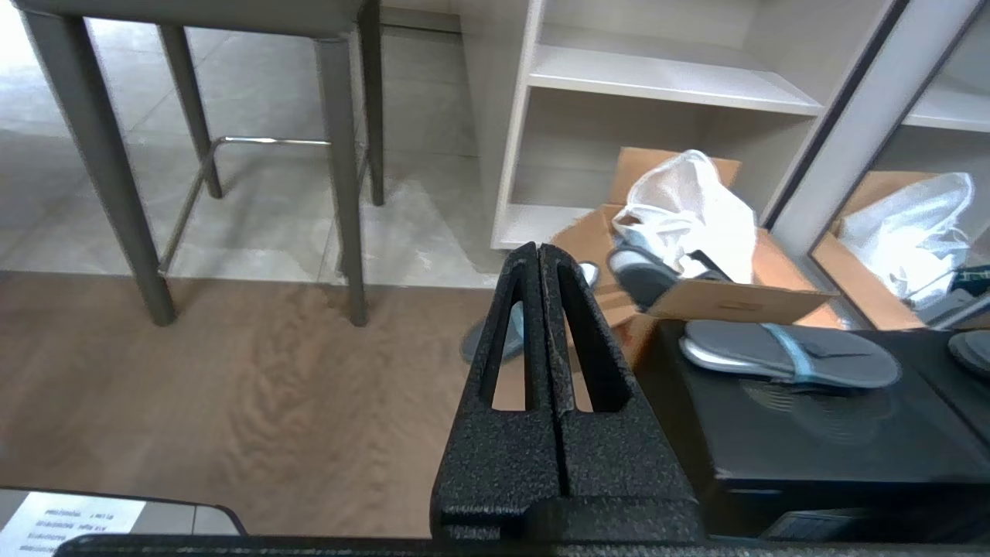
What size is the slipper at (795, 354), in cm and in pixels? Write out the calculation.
Actual span ≈ 30.1 cm
Opposite edges: (680, 345), (898, 363)
Span in pixels = √((898 - 680)² + (363 - 345)²) = 219 px
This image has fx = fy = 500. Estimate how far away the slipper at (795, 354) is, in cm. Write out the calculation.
Distance from the camera = focal length · actual span / span in pixels = 500 · 30.1 / 219 = 68.7 cm
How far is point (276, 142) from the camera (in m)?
1.338
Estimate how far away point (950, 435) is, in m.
0.639
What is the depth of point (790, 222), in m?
1.020
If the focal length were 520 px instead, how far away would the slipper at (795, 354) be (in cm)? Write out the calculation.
Distance from the camera = focal length · actual span / span in pixels = 520 · 30.1 / 219 = 71.5 cm
